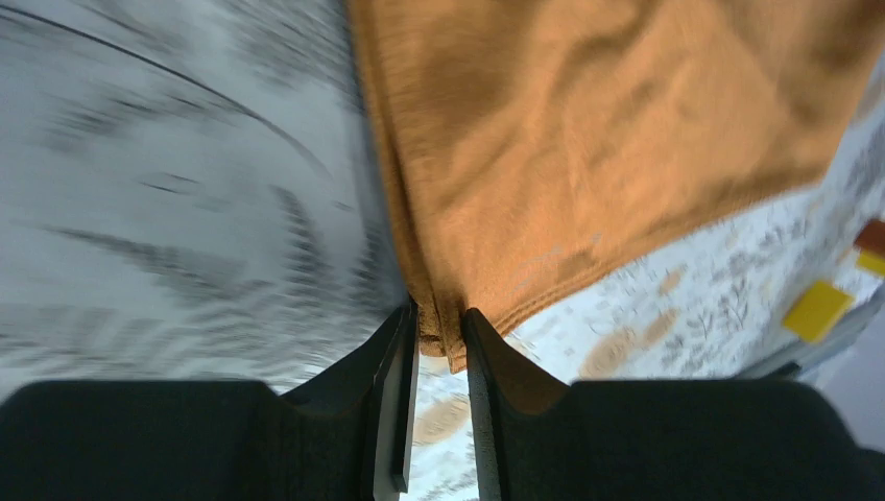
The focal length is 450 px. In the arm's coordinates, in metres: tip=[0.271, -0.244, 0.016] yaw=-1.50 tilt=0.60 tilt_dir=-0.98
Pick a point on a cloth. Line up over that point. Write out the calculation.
Cloth: pixel (588, 124)
Going straight down, the gripper lands at: (436, 310)
Gap right in the picture ≈ 0.059 m
Gap up in the picture ≈ 0.053 m
Picture right, in the arm's axes = (cos(yaw), sin(yaw)) = (cos(-1.50), sin(-1.50)) = (0.071, -0.997)
Picture up, in the arm's axes = (-sin(yaw), cos(yaw)) = (0.997, 0.071)
Move = gap right × picture right + gap up × picture up = 0.059 × (0.071, -0.997) + 0.053 × (0.997, 0.071) = (0.057, -0.055) m
New position = tip + move = (0.271, -0.244) + (0.057, -0.055) = (0.328, -0.299) m
Distance to move = √(0.057² + (-0.055)²) = 0.079 m
Lined up before the move (within 0.02 m)? 0.079 ≥ 0.02, so no
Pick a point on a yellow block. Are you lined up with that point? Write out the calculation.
Yellow block: pixel (821, 305)
Going straight down, the gripper lands at: (436, 310)
Gap right in the picture ≈ 0.368 m
Gap up in the picture ≈ -0.144 m
Picture right, in the arm's axes = (cos(yaw), sin(yaw)) = (cos(-1.50), sin(-1.50)) = (0.071, -0.997)
Picture up, in the arm's axes = (-sin(yaw), cos(yaw)) = (0.997, 0.071)
Move = gap right × picture right + gap up × picture up = 0.368 × (0.071, -0.997) + (-0.144) × (0.997, 0.071) = (-0.117, -0.377) m
New position = tip + move = (0.271, -0.244) + (-0.117, -0.377) = (0.154, -0.621) m
Distance to move = √((-0.117)² + (-0.377)²) = 0.395 m
Lined up (within 0.02 m)? 0.395 ≥ 0.02, so no
